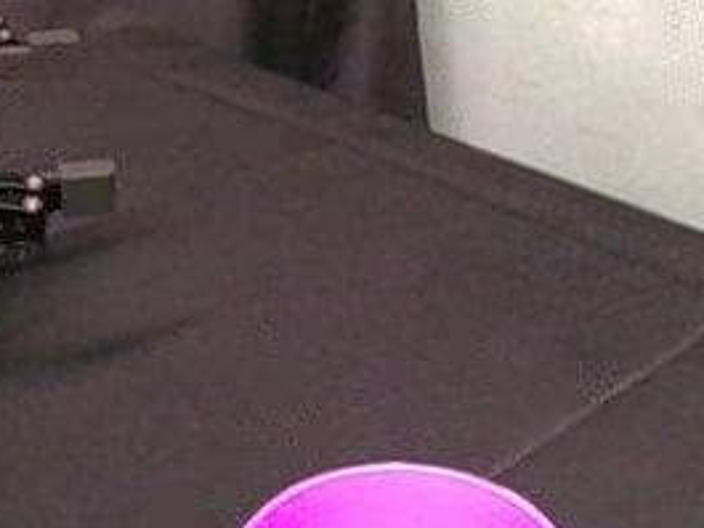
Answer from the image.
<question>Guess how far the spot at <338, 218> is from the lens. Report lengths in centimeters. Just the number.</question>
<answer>52.7</answer>
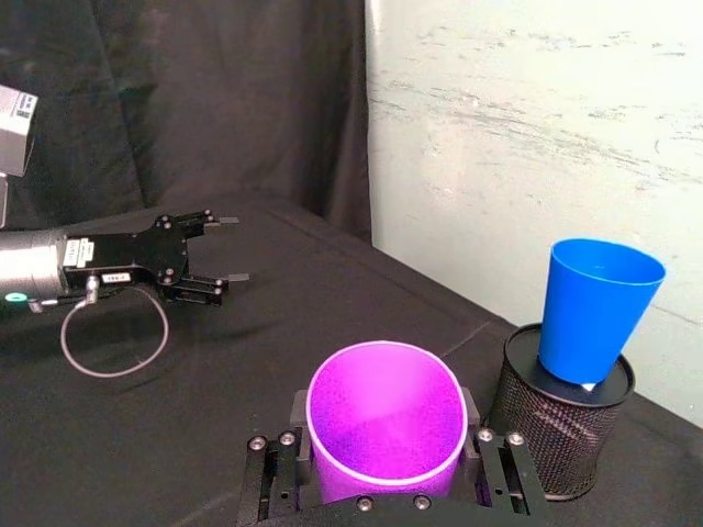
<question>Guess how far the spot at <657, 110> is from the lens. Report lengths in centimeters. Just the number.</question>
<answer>54.9</answer>
